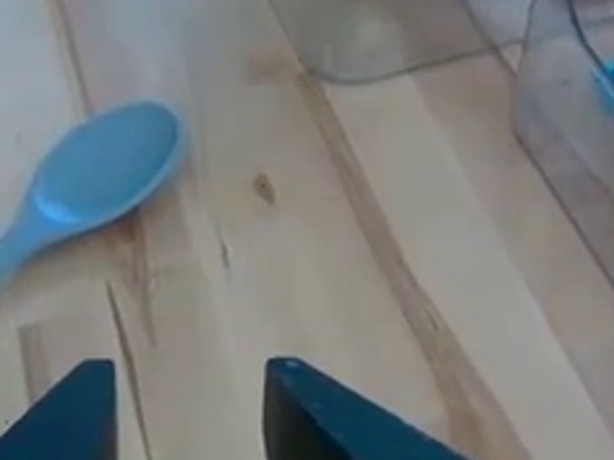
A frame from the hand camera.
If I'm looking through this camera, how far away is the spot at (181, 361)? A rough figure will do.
14 in
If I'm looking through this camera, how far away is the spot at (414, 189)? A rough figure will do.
16 in
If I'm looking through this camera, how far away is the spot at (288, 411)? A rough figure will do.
4 in
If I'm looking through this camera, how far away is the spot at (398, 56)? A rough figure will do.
18 in
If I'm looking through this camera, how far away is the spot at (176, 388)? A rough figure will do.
14 in
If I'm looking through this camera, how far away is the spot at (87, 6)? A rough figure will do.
19 in
